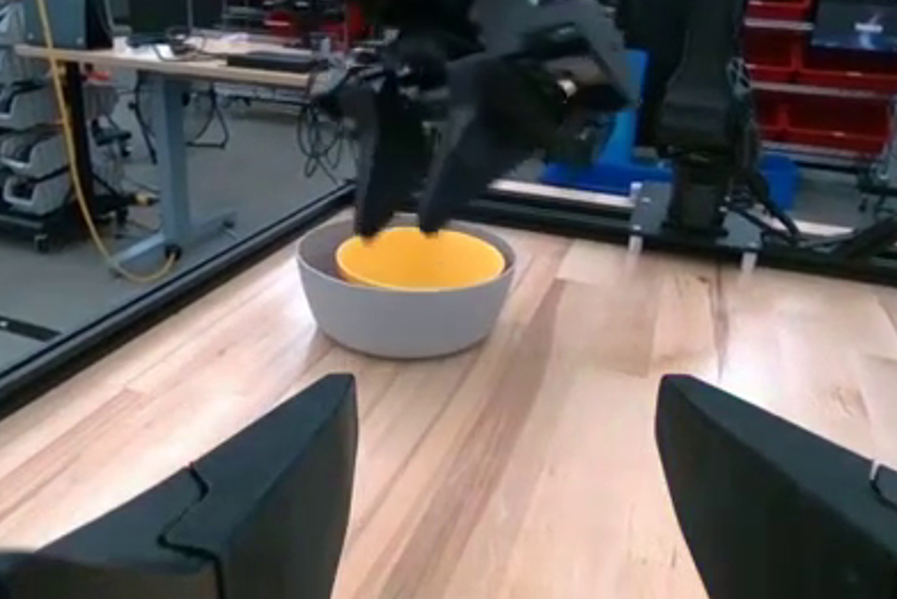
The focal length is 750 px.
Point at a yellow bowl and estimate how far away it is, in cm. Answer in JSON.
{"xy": [420, 260], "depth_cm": 59.0}
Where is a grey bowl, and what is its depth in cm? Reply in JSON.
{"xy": [391, 320], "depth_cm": 50.7}
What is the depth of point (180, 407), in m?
0.442
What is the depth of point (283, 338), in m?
0.533
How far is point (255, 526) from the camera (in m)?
0.067
